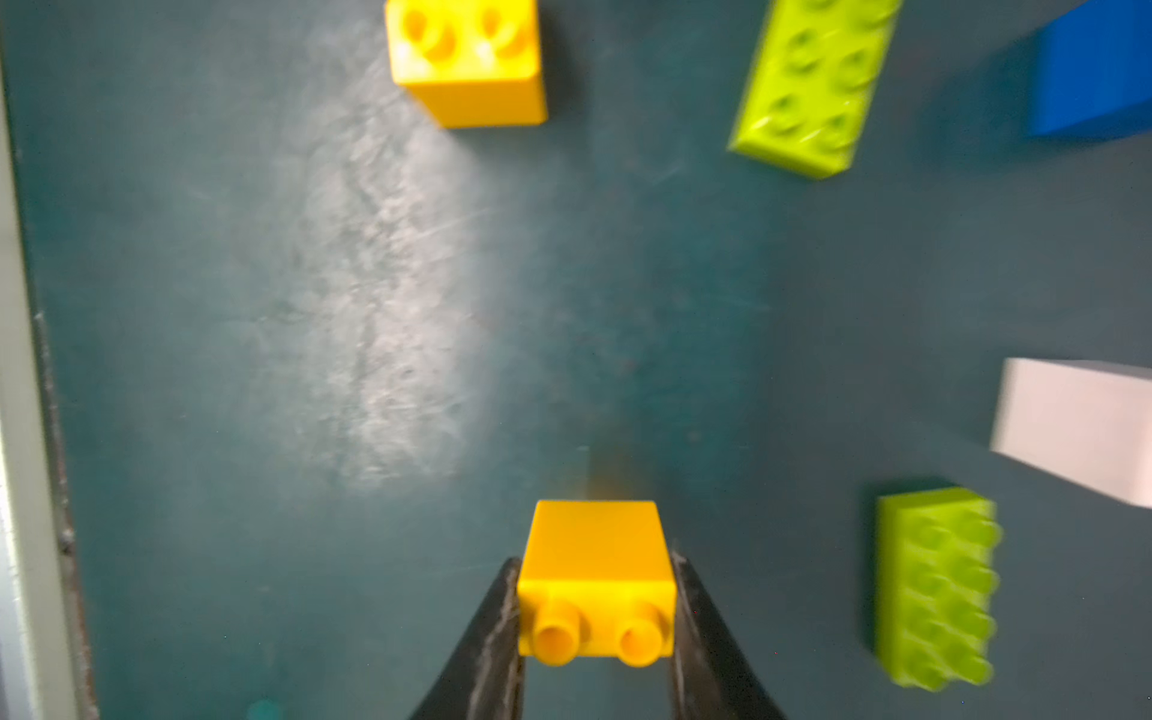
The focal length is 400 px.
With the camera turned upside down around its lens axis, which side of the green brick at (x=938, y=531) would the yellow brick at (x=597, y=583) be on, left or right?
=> Right.
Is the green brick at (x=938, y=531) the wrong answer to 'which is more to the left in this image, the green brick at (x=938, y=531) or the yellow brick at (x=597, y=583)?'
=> Yes.
